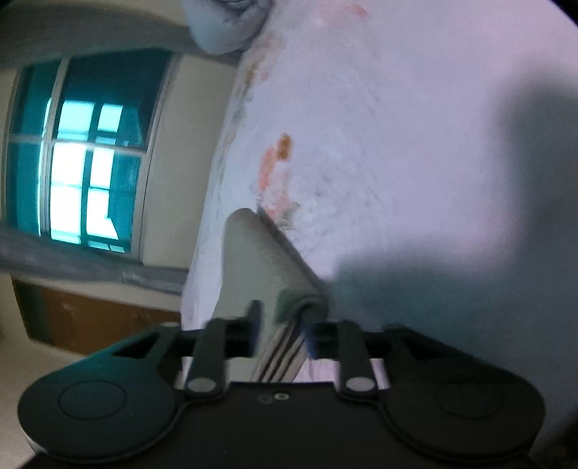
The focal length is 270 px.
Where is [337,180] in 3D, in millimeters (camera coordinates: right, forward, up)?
(30, 155, 40)

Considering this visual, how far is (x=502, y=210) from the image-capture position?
0.06m

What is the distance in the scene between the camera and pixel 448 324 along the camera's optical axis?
7.6cm

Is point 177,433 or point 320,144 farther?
point 320,144

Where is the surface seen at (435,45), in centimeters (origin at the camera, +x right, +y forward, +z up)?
(6.9, 8.4, 9.4)

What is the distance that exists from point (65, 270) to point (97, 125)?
113.3 cm

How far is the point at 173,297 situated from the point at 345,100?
7.282 ft

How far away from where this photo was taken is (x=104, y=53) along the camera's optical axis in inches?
47.35

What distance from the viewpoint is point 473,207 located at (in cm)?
7.2

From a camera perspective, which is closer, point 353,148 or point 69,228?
point 353,148

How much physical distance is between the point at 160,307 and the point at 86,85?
1915mm

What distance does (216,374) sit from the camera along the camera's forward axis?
0.06m

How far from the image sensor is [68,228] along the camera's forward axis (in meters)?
1.70

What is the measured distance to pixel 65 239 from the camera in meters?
1.72

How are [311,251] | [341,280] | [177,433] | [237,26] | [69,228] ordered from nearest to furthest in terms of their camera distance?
[177,433] < [341,280] < [311,251] < [237,26] < [69,228]

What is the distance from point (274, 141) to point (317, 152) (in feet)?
0.39

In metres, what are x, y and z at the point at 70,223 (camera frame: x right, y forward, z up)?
(-1.770, 1.691, 0.204)

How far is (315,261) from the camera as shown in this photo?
0.16m

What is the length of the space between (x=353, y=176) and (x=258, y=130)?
0.934 ft

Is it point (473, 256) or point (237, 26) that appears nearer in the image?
point (473, 256)

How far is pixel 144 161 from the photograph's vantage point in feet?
5.39

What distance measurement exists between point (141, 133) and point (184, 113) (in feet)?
1.16

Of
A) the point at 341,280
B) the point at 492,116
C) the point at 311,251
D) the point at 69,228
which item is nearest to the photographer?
the point at 492,116
